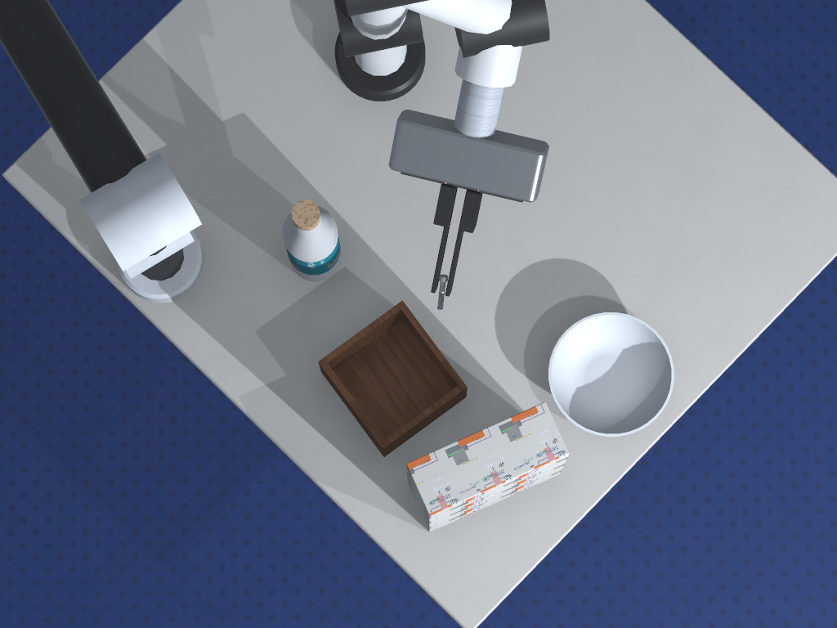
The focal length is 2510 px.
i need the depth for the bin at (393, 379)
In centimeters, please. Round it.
286 cm.
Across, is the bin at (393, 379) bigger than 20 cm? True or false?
False.
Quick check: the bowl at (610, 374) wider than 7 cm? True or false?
True.
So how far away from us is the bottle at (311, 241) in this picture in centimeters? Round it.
272 cm.
